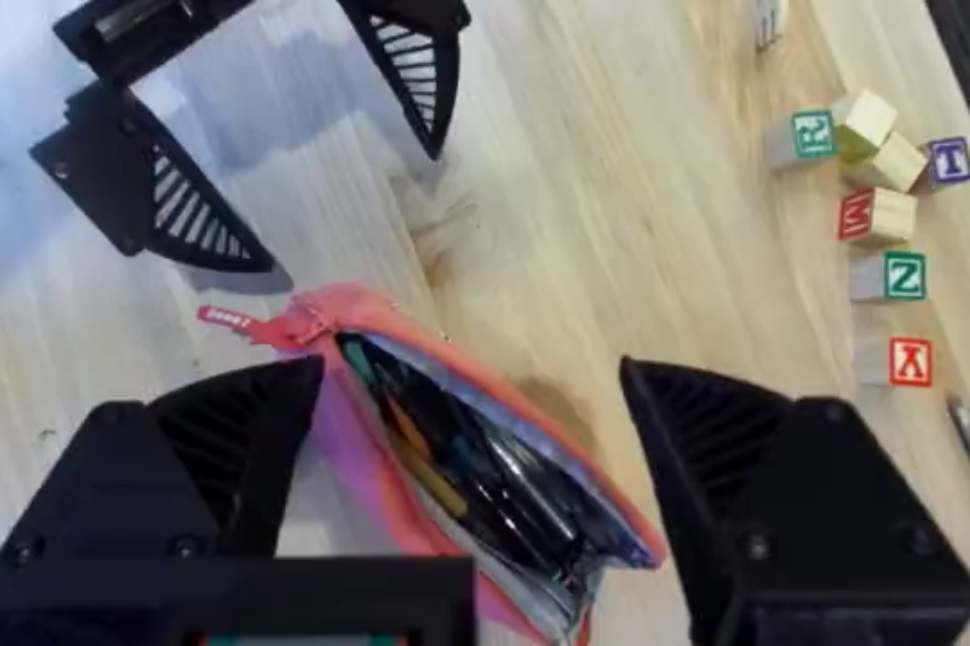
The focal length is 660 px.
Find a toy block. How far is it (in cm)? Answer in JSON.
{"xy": [886, 275], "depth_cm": 41.1}
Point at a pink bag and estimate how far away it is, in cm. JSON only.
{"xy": [336, 311], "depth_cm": 29.6}
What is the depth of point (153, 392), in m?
0.362
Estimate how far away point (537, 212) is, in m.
0.408
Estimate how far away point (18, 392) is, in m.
0.352
